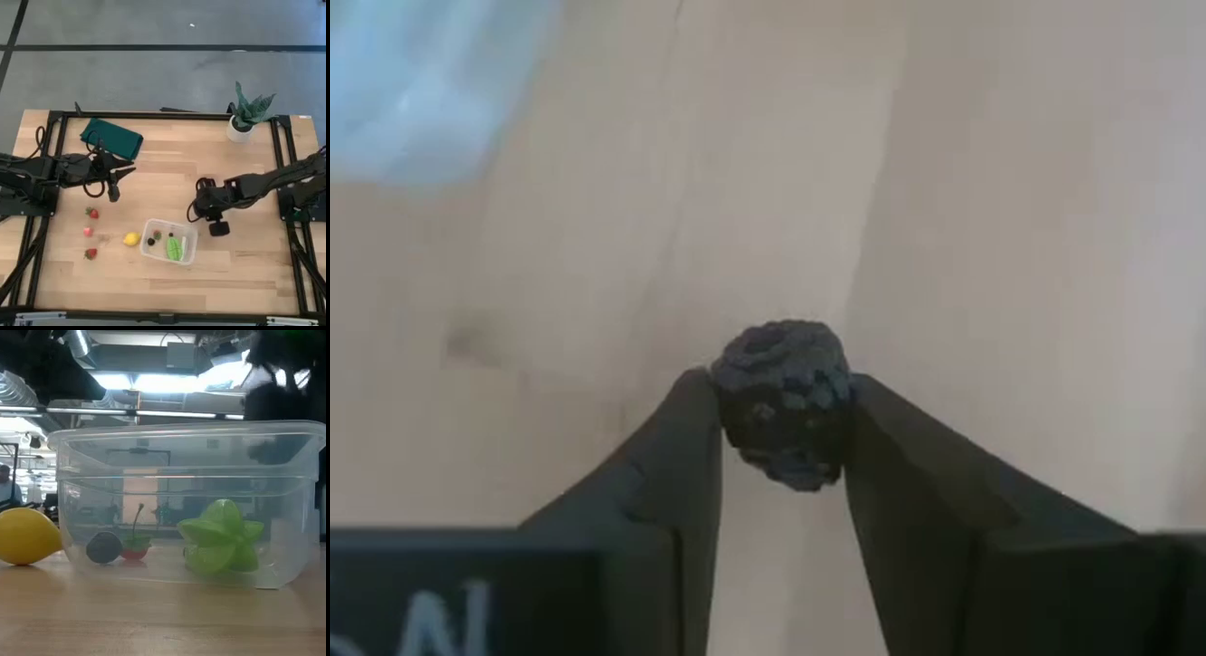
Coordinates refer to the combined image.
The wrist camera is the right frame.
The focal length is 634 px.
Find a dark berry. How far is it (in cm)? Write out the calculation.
Position in the image: (782, 404)
Endpoints: (768, 322), (809, 491)
Span in pixels = √((809 - 768)² + (491 - 322)²) = 174 px
True span ≈ 2.8 cm
Distance = focal length · true span / span in pixels = 634 · 2.8 / 174 = 10.2 cm
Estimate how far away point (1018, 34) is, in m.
0.165
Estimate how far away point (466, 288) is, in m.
0.150
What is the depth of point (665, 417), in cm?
8.7
